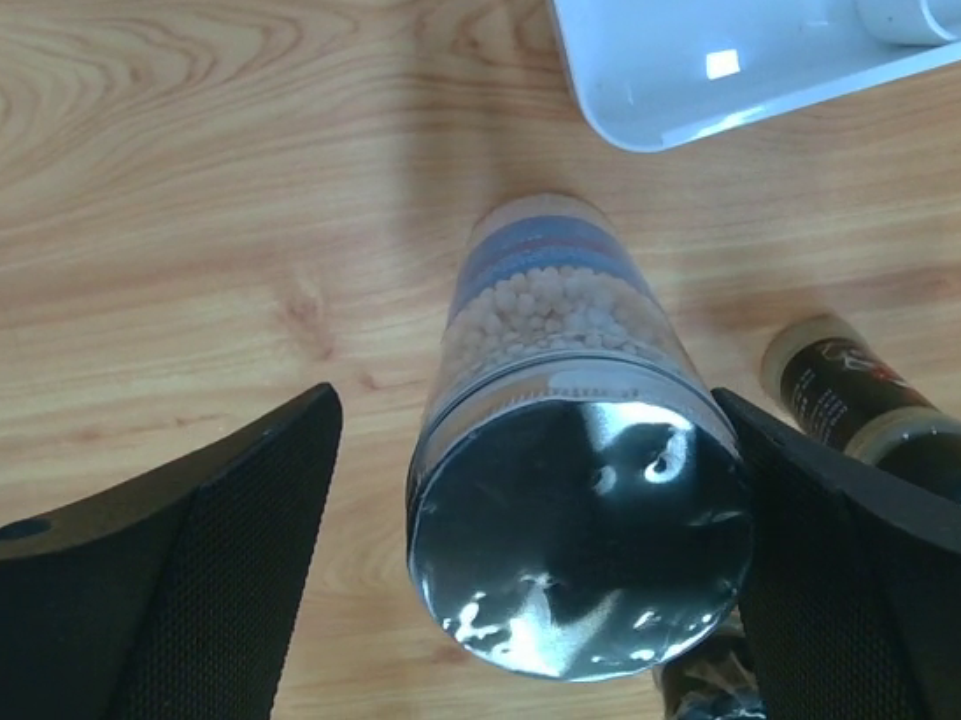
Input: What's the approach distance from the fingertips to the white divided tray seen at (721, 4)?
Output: 12.9 centimetres ahead.
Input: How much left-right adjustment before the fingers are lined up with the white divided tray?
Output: Estimate: 6.2 centimetres to the right.
